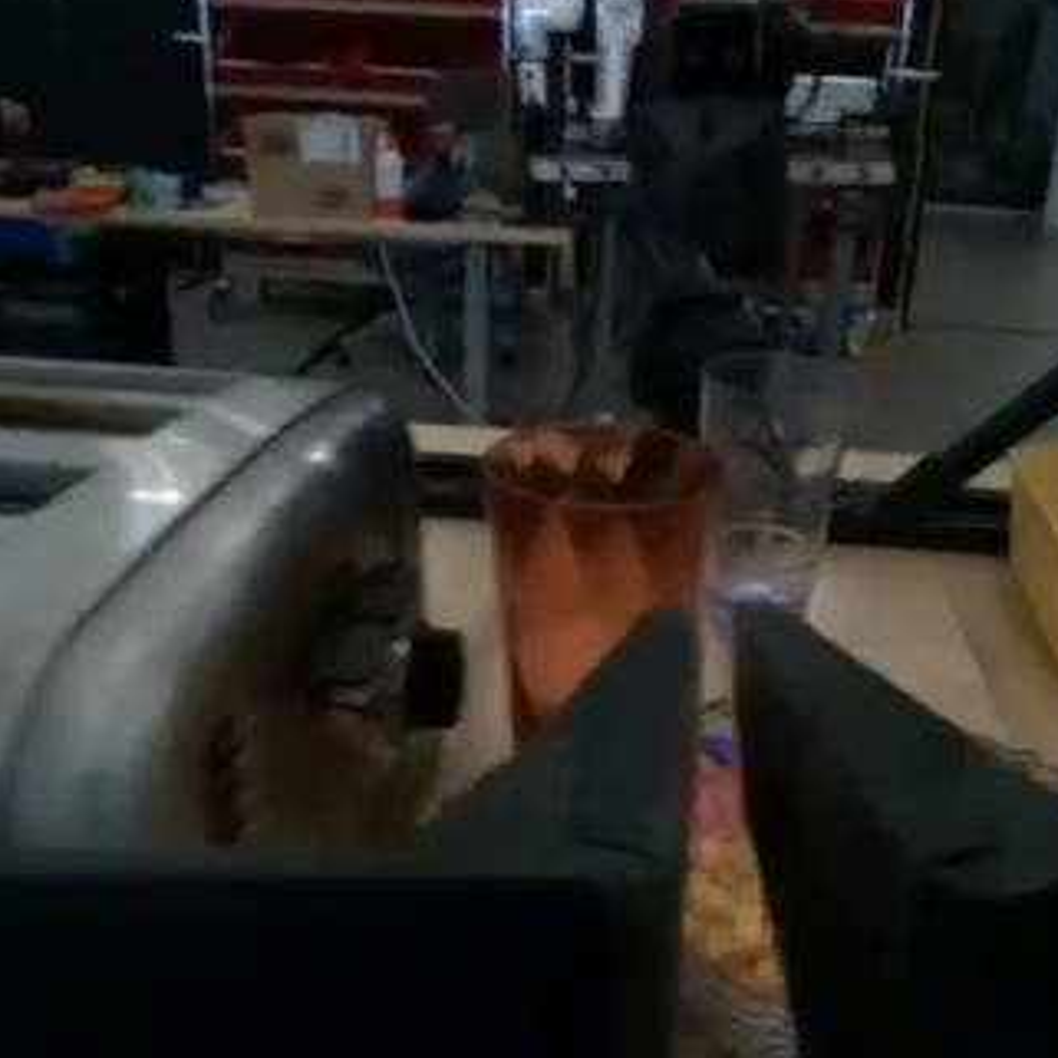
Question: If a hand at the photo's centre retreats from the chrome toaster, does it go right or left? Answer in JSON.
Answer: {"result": "right"}

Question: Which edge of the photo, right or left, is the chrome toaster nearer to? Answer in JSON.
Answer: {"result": "left"}

